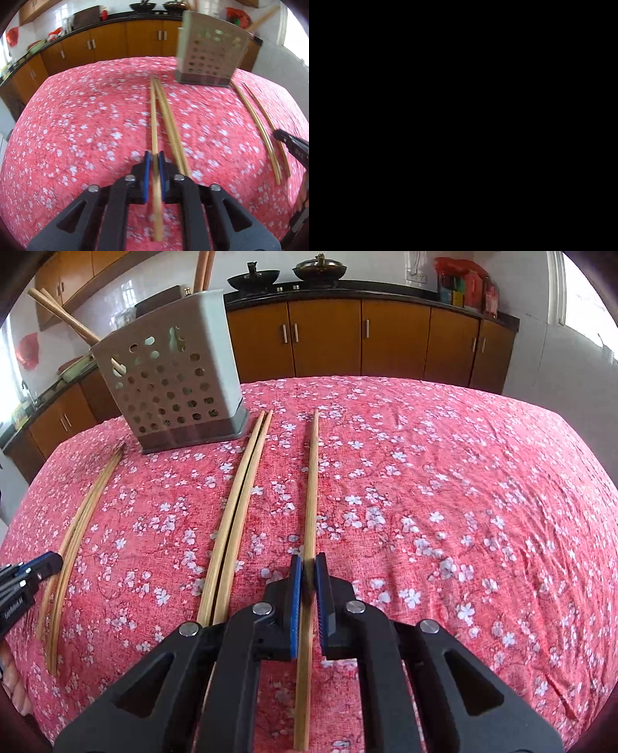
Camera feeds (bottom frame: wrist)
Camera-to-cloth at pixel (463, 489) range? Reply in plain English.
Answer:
About 0.158 metres.
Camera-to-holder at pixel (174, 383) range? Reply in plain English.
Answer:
About 0.165 metres.
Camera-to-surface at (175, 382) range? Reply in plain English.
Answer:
About 0.165 metres.
